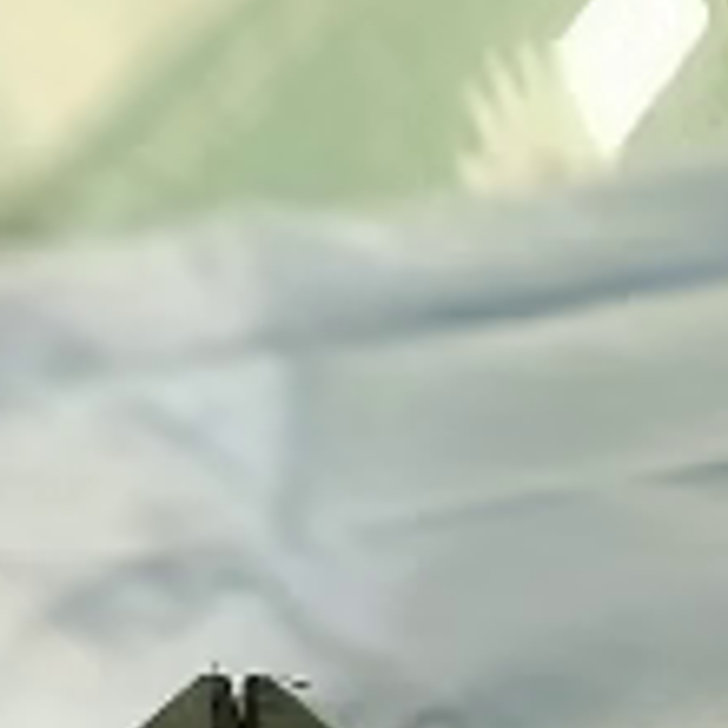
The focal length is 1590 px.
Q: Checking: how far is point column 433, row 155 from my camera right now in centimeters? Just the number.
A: 50.9
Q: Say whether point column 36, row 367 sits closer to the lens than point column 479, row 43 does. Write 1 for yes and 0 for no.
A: 1
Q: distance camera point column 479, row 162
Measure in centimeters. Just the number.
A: 52.9
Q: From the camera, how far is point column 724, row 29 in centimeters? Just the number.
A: 67.0
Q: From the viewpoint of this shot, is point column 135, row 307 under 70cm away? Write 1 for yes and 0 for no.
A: 1
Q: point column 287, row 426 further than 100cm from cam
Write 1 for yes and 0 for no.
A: 0
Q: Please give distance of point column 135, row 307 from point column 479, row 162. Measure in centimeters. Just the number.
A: 16.8
